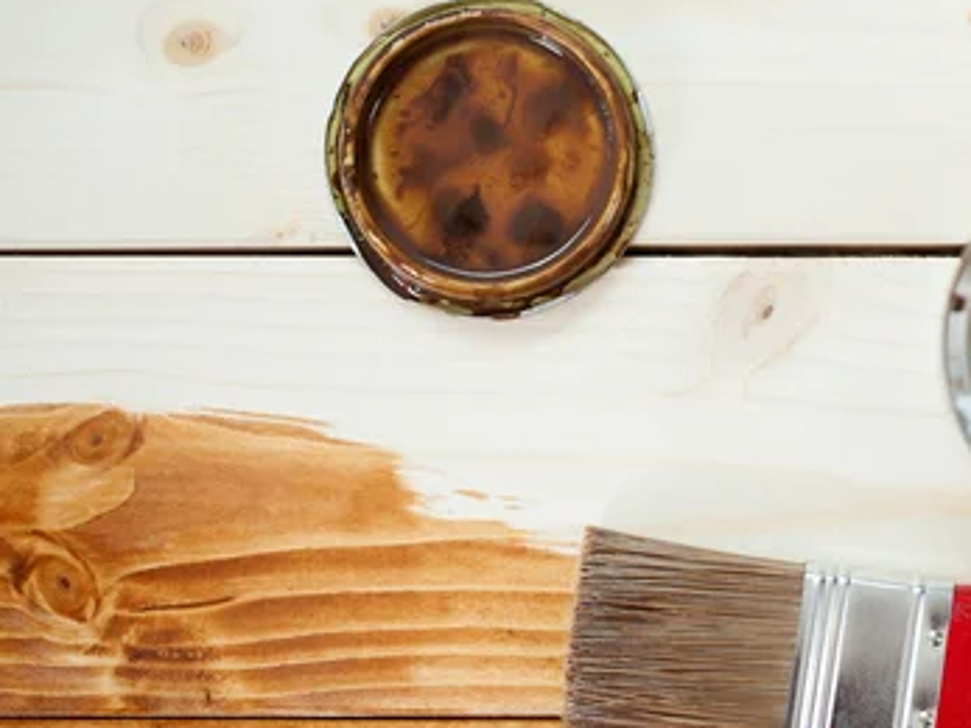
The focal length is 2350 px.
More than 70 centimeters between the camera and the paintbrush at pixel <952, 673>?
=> no
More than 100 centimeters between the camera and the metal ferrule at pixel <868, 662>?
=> no
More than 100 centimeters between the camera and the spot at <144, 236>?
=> no
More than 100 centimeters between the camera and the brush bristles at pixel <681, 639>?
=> no
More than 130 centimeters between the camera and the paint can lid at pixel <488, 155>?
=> no
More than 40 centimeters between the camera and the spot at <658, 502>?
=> yes
